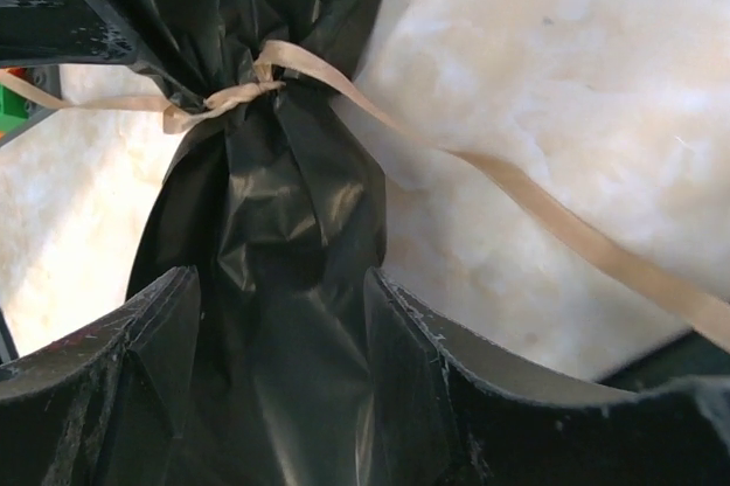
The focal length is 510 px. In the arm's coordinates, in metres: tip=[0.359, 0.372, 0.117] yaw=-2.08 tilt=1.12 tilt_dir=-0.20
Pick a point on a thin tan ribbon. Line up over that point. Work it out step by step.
Thin tan ribbon: at (711, 316)
Where the gripper would land: (329, 281)
Offset right in the picture ≈ 0.107 m
Offset up in the picture ≈ -0.010 m
Picture right, in the arm's axes = (cos(yaw), sin(yaw)) = (cos(-2.08), sin(-2.08)) = (-0.487, -0.873)
Picture up, in the arm's axes = (-sin(yaw), cos(yaw)) = (0.873, -0.487)
Move = offset right × picture right + offset up × picture up = 0.107 × (-0.487, -0.873) + (-0.010) × (0.873, -0.487) = (-0.061, -0.089) m
New position = tip + move = (0.359, 0.372) + (-0.061, -0.089) = (0.298, 0.283) m
Length of the move = √((-0.061)² + (-0.089)²) = 0.108 m
Lined up to begin with (within 0.02 m)? 0.108 ≥ 0.02, so no
